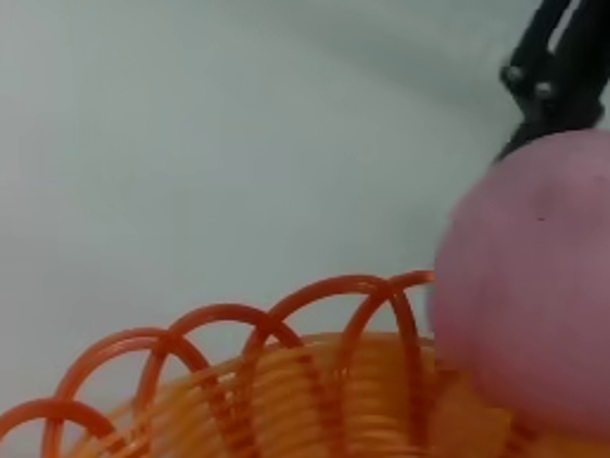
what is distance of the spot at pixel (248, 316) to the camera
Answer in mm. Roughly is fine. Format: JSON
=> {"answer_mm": 311}
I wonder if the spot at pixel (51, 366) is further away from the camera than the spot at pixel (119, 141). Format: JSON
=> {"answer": false}
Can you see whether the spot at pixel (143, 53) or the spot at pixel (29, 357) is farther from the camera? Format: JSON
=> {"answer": "spot at pixel (143, 53)"}
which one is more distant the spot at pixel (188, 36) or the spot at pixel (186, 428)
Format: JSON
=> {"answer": "spot at pixel (188, 36)"}
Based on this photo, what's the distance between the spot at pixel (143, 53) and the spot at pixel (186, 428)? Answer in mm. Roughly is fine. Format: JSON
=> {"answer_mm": 273}
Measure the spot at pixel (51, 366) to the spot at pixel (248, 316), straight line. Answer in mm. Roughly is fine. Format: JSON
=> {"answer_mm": 65}
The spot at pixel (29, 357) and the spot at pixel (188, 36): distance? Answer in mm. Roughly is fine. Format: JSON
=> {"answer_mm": 242}
